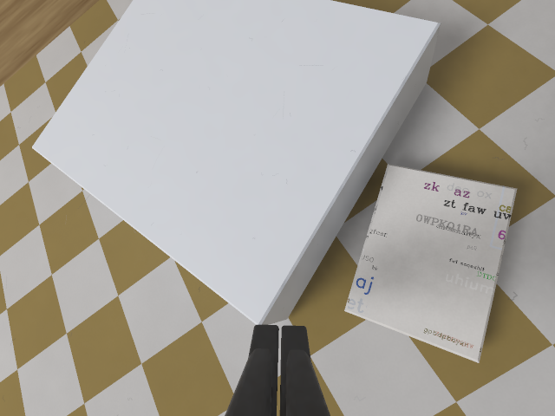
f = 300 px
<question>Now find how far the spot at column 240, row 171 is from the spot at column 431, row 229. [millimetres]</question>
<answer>73</answer>
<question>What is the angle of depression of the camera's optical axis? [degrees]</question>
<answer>67</answer>
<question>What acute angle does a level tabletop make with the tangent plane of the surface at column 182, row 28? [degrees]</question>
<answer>0</answer>
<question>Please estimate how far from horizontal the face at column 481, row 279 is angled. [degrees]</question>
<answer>0</answer>
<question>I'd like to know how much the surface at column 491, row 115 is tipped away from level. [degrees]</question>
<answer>0</answer>
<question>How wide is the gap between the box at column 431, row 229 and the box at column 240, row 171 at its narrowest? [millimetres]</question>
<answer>5</answer>
